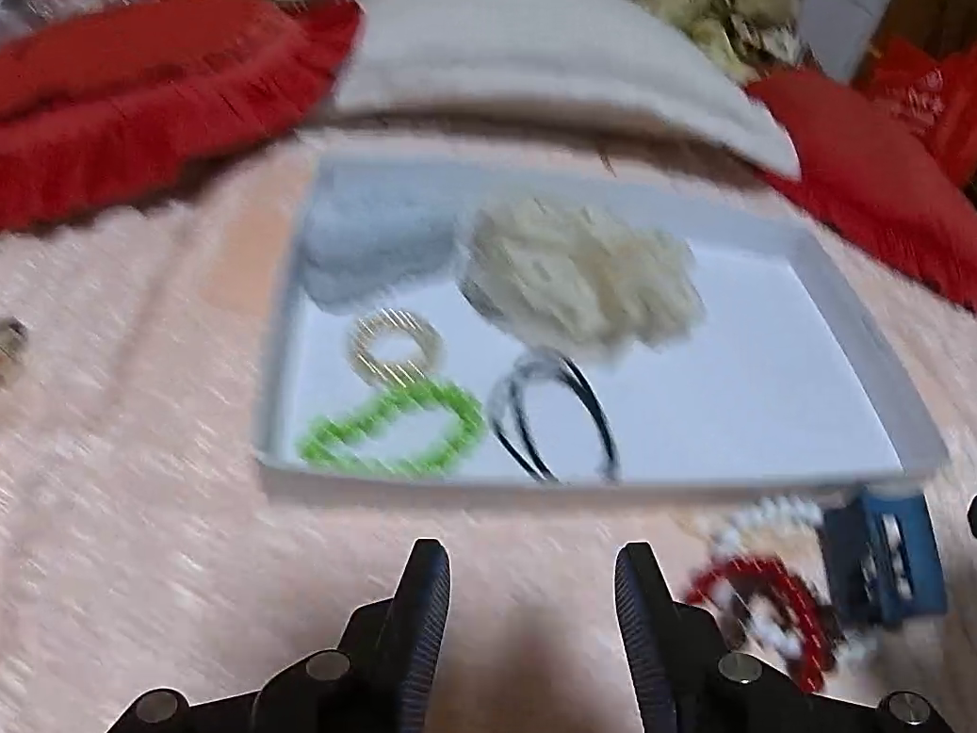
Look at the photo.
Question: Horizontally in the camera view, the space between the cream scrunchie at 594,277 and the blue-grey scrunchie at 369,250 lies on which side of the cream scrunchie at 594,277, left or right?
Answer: Left

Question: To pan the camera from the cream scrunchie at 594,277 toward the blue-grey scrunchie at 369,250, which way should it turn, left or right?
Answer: Left

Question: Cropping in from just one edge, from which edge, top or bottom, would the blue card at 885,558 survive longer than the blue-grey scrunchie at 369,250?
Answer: Top

